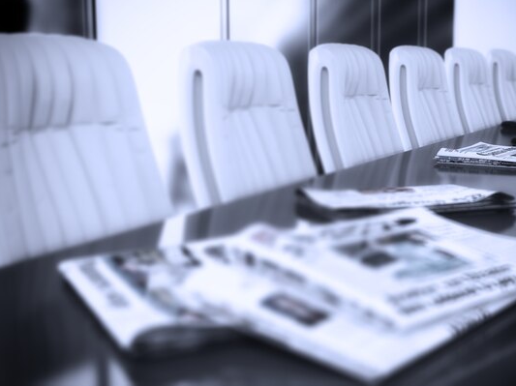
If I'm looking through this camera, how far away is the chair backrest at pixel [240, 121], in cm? That's 297 cm.
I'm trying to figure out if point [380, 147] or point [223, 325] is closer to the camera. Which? Point [223, 325], I think.
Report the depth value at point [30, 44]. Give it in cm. Roughly 244 cm from the viewpoint.
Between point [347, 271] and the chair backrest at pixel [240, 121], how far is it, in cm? Approximately 131 cm.
